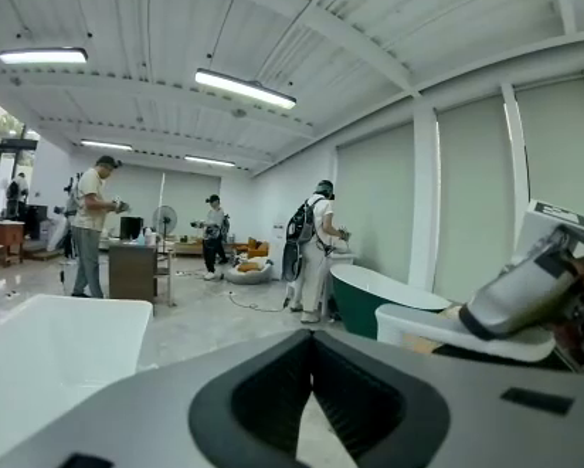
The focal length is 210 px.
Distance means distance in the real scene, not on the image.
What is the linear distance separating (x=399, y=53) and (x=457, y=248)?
212.1 cm

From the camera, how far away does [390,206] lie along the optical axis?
2625 mm

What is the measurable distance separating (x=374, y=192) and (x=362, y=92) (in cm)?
137.1

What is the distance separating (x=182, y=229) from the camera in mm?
5033

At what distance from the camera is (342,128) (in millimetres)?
3240

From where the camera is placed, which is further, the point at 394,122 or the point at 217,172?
the point at 217,172

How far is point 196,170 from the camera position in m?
4.731

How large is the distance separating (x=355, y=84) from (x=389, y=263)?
2347 mm

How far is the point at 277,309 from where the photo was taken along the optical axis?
8.736ft

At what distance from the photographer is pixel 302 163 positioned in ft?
13.698

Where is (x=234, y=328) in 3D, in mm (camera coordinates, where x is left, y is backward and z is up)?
(581, -2034, -948)

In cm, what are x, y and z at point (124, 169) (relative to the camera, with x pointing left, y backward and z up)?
(407.8, -435.0, 151.8)

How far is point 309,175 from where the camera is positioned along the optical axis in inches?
156.09

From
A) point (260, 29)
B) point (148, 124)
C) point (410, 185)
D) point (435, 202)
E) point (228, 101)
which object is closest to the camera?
point (260, 29)

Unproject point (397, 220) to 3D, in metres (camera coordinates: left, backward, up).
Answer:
(-1.340, -2.530, 0.167)

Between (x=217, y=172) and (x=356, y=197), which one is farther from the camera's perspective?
(x=217, y=172)

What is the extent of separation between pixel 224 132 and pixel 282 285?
10.499 ft

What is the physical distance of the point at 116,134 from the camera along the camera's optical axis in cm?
348.9

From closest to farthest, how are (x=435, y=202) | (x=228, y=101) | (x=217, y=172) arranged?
(x=435, y=202)
(x=228, y=101)
(x=217, y=172)

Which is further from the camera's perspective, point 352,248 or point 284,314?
point 352,248

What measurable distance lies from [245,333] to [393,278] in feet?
6.197

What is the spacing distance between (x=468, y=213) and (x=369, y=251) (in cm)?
141.1

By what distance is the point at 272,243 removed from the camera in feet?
14.309
